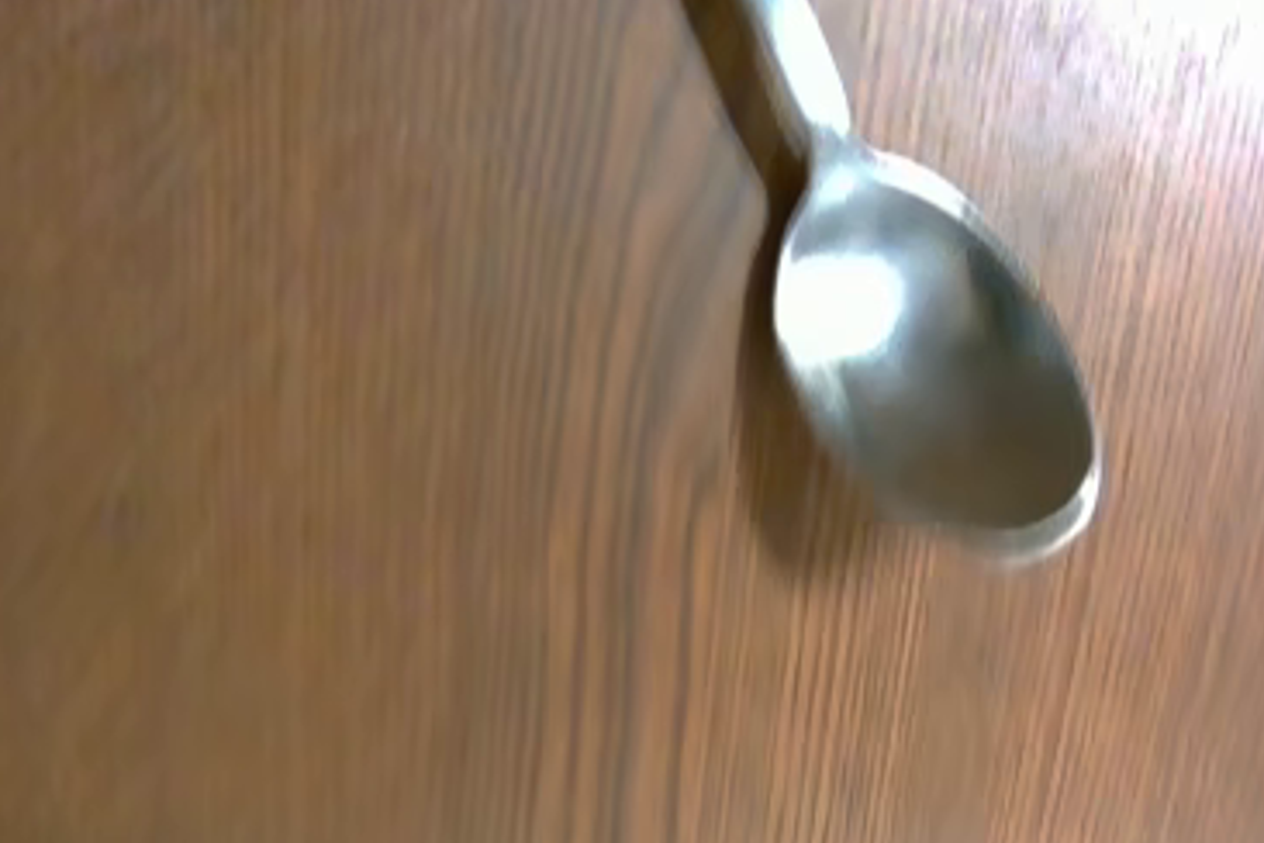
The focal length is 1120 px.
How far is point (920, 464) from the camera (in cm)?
18.4
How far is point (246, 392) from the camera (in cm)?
17.3
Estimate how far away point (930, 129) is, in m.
0.180
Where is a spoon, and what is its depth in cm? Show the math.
Pixel: (913, 326)
Edges: (782, 347), (968, 203)
Size in pixels = √((968 − 782)² + (347 − 203)²) = 235 px
True size ≈ 3.8 cm
Distance = focal length × true size / size in pixels = 1120 × 3.8 / 235 = 18.1 cm
